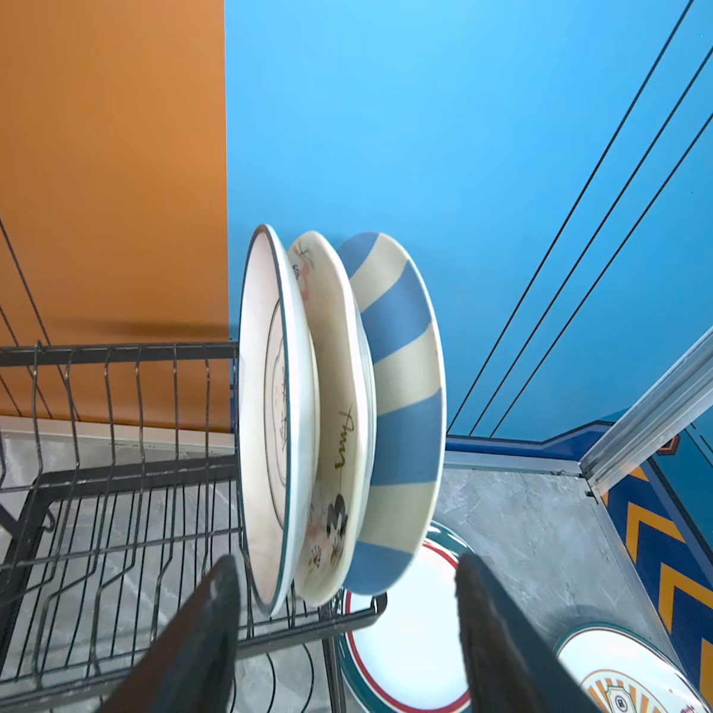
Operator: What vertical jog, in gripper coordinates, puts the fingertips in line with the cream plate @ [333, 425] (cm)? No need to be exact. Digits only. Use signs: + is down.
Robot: +2
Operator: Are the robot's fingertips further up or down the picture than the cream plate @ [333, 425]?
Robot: down
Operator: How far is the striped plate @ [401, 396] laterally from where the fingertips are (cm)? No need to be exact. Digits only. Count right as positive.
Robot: +3
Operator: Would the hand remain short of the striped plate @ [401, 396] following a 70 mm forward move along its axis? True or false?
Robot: true
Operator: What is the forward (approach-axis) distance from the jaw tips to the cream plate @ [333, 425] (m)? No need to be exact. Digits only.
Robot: 0.08
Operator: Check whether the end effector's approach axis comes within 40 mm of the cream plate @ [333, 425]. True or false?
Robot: true
